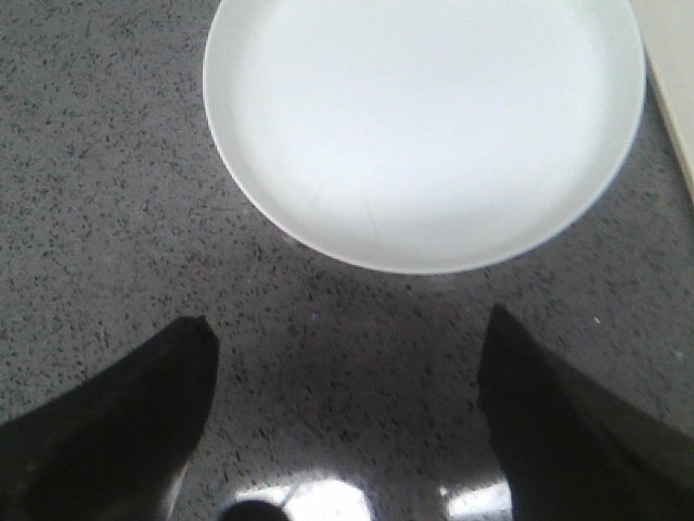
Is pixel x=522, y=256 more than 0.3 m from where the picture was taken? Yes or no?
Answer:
No
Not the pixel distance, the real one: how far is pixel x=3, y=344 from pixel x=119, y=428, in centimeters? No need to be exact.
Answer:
Somewhere around 19 cm.
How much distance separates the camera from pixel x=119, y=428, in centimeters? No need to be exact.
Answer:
I'd estimate 8 cm.
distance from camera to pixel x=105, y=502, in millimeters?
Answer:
76 mm from the camera.
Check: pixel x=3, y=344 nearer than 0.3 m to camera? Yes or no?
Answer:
Yes
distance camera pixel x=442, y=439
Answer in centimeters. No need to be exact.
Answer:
Its depth is about 20 cm.
